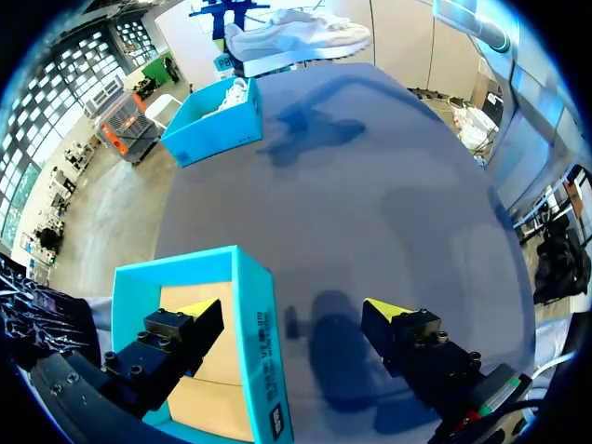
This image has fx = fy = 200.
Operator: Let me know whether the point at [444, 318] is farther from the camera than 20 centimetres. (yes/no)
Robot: Yes.
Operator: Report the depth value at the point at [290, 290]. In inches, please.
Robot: 13.2
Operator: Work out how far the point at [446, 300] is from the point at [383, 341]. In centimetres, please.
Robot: 31.2
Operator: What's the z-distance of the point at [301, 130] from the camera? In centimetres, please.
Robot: 54.6
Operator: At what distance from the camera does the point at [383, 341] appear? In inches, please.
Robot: 3.1
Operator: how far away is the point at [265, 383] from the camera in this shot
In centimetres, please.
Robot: 19.1
